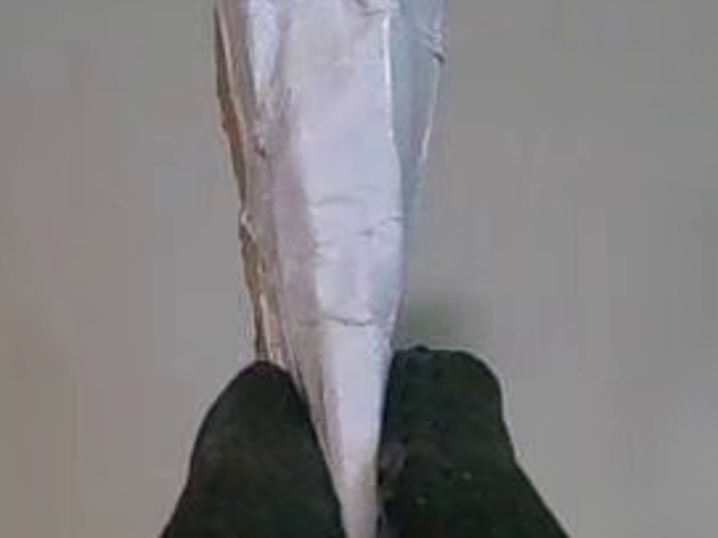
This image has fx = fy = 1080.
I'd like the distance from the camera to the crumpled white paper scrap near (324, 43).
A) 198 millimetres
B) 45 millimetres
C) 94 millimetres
C
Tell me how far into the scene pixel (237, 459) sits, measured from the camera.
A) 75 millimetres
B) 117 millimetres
A
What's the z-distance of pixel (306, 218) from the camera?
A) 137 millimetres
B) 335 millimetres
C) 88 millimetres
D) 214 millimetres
C
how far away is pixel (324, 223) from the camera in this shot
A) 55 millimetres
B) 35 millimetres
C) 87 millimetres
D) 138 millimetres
C
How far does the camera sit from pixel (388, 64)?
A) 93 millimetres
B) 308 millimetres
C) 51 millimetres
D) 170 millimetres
A
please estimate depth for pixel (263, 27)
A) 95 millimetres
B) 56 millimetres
A
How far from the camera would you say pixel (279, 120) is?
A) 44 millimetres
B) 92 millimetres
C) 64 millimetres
B
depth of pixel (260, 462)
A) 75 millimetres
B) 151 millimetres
A
